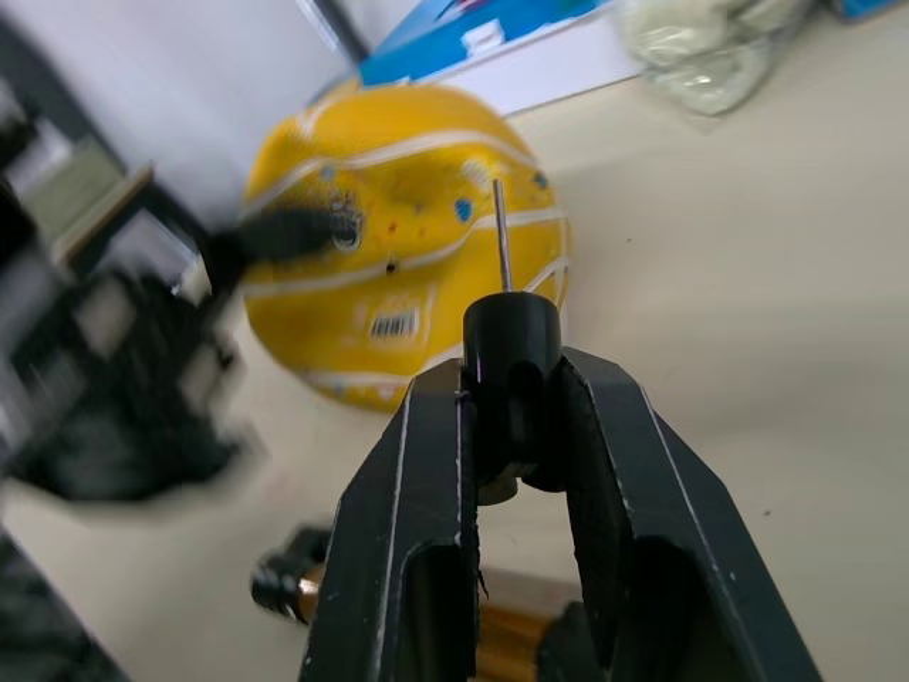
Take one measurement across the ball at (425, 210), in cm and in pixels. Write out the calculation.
Actual span ≈ 16.8 cm
Edges: (248, 321), (527, 147)
Span in the image = √((527 - 248)² + (321 - 147)²) = 329 px
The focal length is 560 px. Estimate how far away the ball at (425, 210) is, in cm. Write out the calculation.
Depth = focal length · actual span / span in the image = 560 · 16.8 / 329 = 28.6 cm
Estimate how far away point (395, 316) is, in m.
0.282
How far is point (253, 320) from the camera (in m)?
0.298
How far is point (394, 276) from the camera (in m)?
0.286
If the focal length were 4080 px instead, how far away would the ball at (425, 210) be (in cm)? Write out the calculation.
Depth = focal length · actual span / span in the image = 4080 · 16.8 / 329 = 208.3 cm
